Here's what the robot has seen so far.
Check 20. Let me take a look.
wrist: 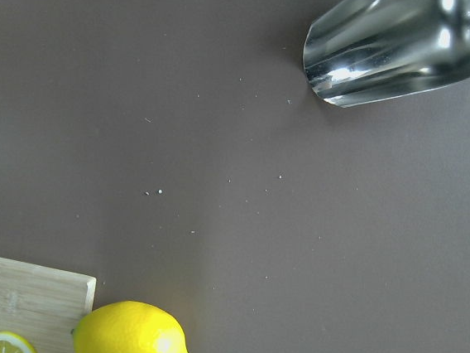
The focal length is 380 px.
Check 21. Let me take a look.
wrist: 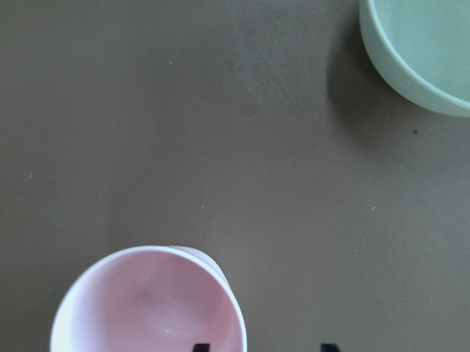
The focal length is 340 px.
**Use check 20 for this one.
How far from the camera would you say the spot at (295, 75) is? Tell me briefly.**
The spot at (295, 75) is at a depth of 31.9cm.

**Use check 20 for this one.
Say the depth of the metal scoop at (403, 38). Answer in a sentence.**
From where the picture was taken, the metal scoop at (403, 38) is about 28.8cm away.

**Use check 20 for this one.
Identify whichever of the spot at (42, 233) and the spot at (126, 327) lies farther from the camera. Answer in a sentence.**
Ranking the spot at (42, 233) and the spot at (126, 327) by depth, the farther comes out as the spot at (42, 233).

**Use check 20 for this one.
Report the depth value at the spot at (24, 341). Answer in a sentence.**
The distance between the lens and the spot at (24, 341) is 33.0cm.

